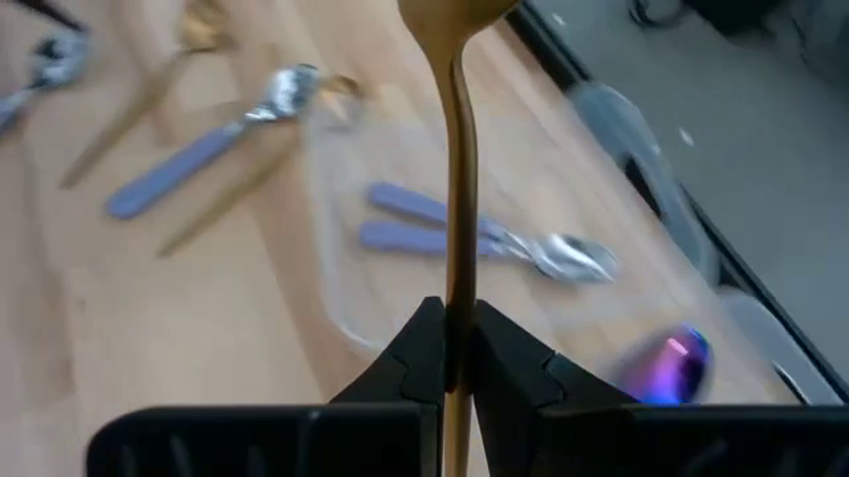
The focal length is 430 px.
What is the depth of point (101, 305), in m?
0.233
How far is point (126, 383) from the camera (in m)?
0.218
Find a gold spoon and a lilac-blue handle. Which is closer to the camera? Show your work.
Gold spoon: pixel (443, 21), depth ~ 8.7 cm
Lilac-blue handle: pixel (139, 194), depth ~ 26.0 cm
Depths: 8.7 < 26.0
Answer: gold spoon
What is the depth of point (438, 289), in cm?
27.0
